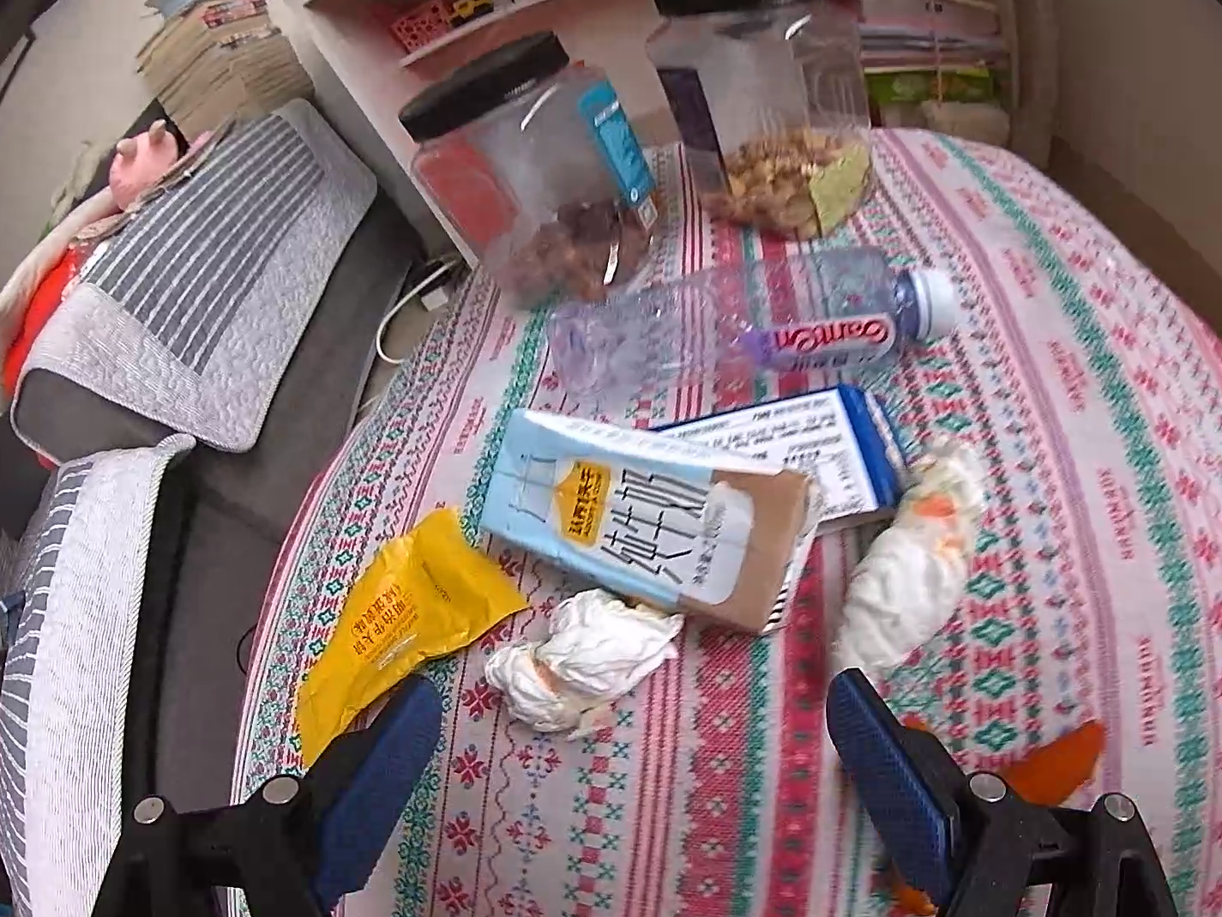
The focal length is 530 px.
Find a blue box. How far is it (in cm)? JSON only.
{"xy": [783, 439], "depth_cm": 19.0}
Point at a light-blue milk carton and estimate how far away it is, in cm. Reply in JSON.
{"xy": [646, 529], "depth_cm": 16.7}
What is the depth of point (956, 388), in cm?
19.2
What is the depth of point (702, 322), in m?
0.214
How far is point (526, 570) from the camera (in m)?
0.222
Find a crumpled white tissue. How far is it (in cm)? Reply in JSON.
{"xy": [581, 658], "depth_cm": 15.5}
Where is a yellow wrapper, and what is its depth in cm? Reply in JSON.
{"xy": [406, 611], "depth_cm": 22.6}
